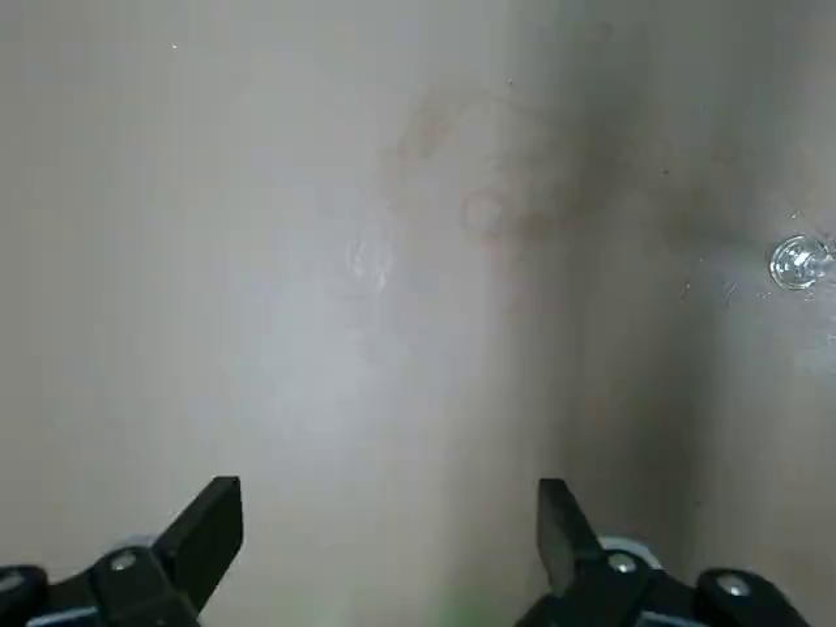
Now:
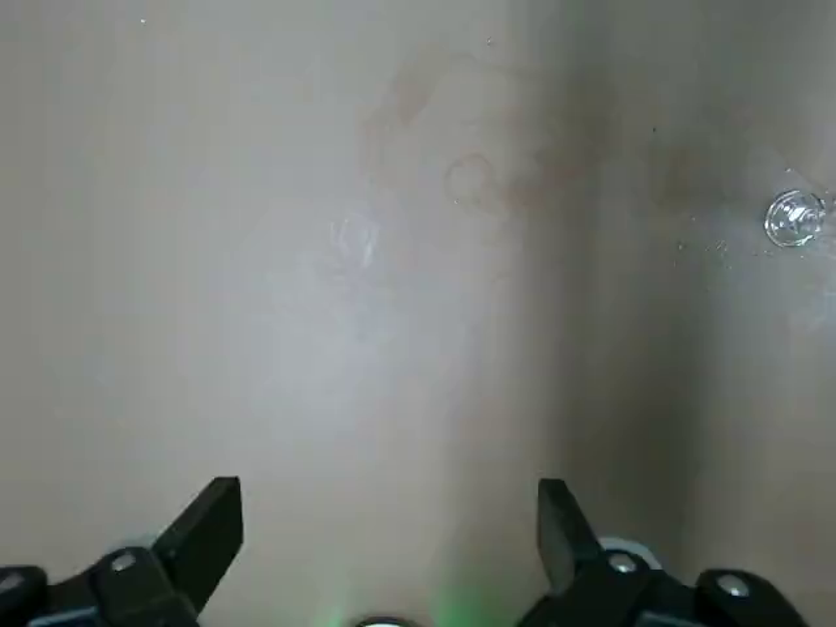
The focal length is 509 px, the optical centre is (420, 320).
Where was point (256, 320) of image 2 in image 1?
[267, 337]
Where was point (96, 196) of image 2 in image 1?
[118, 208]
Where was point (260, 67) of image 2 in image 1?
[286, 93]
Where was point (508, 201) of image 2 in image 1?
[520, 233]
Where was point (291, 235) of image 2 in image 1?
[307, 256]
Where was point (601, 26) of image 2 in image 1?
[617, 71]
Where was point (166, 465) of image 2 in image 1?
[168, 477]
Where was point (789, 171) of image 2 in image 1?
[794, 218]
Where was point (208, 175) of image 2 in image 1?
[229, 194]
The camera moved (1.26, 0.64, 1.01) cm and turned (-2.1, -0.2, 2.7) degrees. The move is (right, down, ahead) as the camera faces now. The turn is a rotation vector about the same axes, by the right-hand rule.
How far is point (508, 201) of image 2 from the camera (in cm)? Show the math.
Match in image 1: (520, 233)
Lens distortion: small
Without the rotation = (520, 233) rotated by (2.1, 0.2, -2.7) degrees = (518, 209)
Parallax in x = 518 - 508 = 10 px
Pixels from centre = 518 - 420 = 98 px
Depth = (focal length * move right - pixels from centre * move ahead) / parallax = (509 * 1.26 - 98 * 1.01) / 10 = (641.34 - 98.98) / 10 = 542.36 / 10 = 54.2 cm
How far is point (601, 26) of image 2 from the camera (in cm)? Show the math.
Match in image 1: (617, 71)
Lens distortion: small
Without the rotation = (617, 71) rotated by (2.1, 0.2, -2.7) degrees = (610, 38)
Parallax in y = 38 - 26 = 12 px
Pixels from centre = 38 - 320 = -282 px
Depth = (focal length * move down - pixels from centre * move ahead) / parallax = (509 * 0.64 - (-282) * 1.01) / 12 = (325.76 - (-284.82)) / 12 = 610.58 / 12 = 50.9 cm
